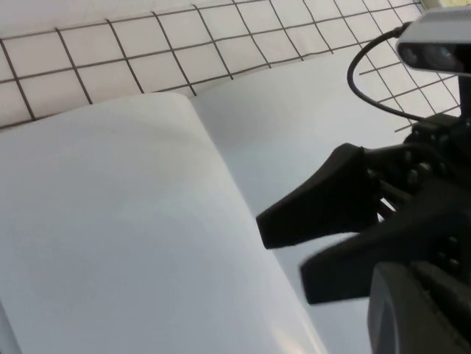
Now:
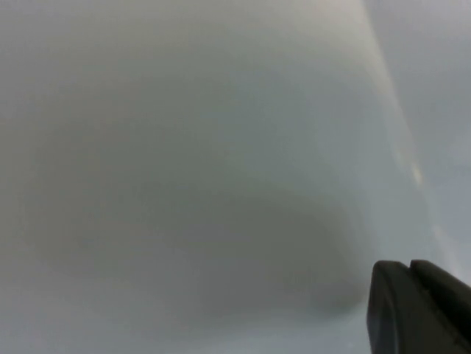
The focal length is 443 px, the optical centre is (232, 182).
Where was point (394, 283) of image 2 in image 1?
on the gripper
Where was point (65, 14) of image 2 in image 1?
[102, 195]
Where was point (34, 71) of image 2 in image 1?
[91, 220]
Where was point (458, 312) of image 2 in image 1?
on the gripper
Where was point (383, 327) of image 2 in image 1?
on the gripper
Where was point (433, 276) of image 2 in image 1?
on the gripper
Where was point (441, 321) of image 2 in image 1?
on the gripper
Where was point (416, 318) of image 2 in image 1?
on the gripper
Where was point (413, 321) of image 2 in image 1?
on the gripper
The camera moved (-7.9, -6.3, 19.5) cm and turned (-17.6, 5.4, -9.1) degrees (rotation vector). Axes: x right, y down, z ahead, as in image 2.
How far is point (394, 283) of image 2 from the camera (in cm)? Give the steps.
Match in image 1: it moves with the camera, so can't triangulate
Depth ≈ 9.7 cm
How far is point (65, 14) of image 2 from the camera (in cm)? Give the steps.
Match in image 1: (102, 195)
Lens distortion: small
Without the rotation = (102, 195) rotated by (17.6, -5.4, 9.1) degrees = (59, 28)
Disparity in y = 28 - 14 = 14 px
Pixels from centre = 28 - 182 = -154 px
Depth = (focal length · move down - pixels from centre · move ahead) / disparity = (443 · (-6.3) - (-154) · 19.5) / 14 = (-2790.9 - (-3003)) / 14 = 212.1 / 14 = 15.2 cm
